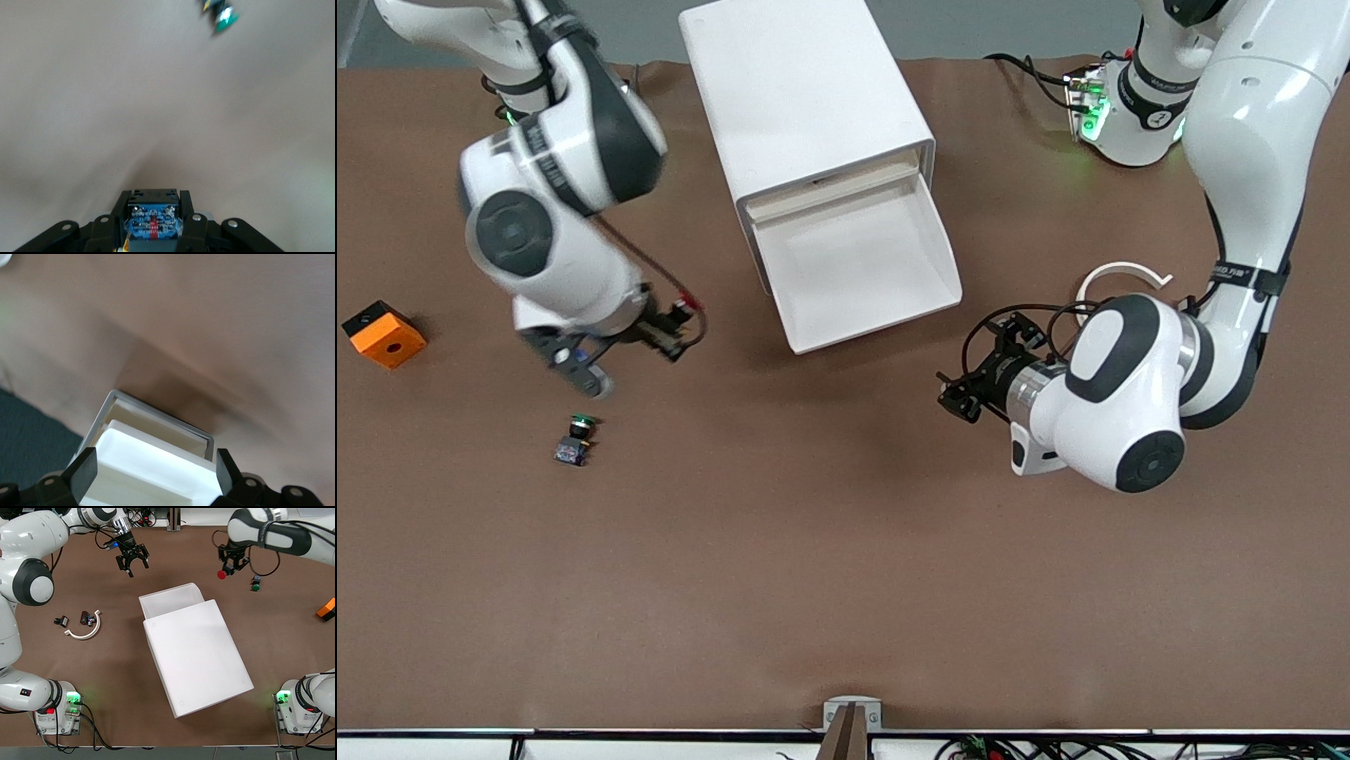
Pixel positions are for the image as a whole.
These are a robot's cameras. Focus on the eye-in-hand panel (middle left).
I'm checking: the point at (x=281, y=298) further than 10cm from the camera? yep
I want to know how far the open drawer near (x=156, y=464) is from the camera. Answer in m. It's about 0.282m away.
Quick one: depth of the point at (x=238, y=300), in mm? Roughly 242mm.
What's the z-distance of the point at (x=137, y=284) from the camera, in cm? Approximately 26.3cm.
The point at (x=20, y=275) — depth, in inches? It's roughly 11.9in from the lens.
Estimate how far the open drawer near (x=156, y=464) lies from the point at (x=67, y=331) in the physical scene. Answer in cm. I'd say 27.9cm.
